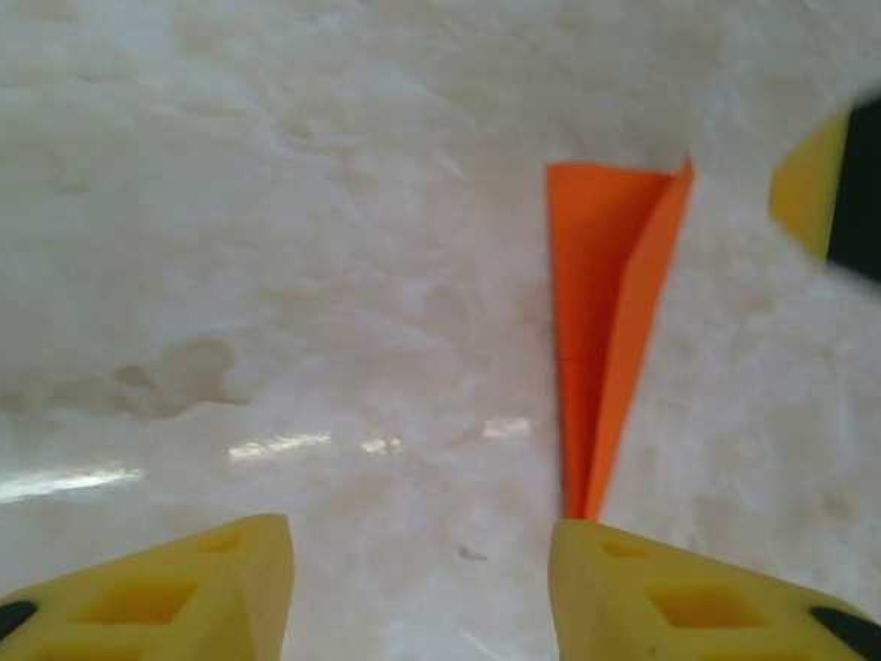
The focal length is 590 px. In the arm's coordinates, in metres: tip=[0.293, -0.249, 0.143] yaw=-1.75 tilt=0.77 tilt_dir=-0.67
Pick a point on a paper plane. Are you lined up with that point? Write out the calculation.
Paper plane: pixel (606, 311)
Spot straight below the gripper: (266, 493)
Offset right in the picture: about 0.152 m
Offset up in the picture: about 0.081 m
Picture right, in the arm's axes = (cos(yaw), sin(yaw)) = (cos(-1.75), sin(-1.75)) = (-0.178, -0.984)
Picture up, in the arm's axes = (-sin(yaw), cos(yaw)) = (0.984, -0.178)
Move = offset right * picture right + offset up * picture up = 0.152 * (-0.178, -0.984) + 0.081 * (0.984, -0.178) = (0.053, -0.164) m
New position = tip + move = (0.293, -0.249) + (0.053, -0.164) = (0.346, -0.413) m
Length of the move = sqrt(0.053^2 + (-0.164)^2) = 0.172 m
Lined up (within 0.02 m)? 0.172 >= 0.02, so no
